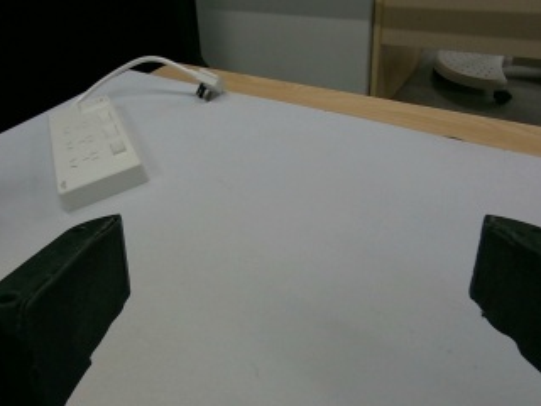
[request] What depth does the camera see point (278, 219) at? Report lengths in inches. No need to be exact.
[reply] 13
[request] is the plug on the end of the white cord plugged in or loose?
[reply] loose, not plugged in
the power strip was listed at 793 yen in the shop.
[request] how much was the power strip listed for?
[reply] 793 yen
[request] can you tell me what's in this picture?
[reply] a white power strip with its cord lies on a mostly empty pale tabletop, with two dark gripper fingers at the sides and part of a chair base in the background.
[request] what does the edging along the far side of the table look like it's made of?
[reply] it looks like light-coloured wood.
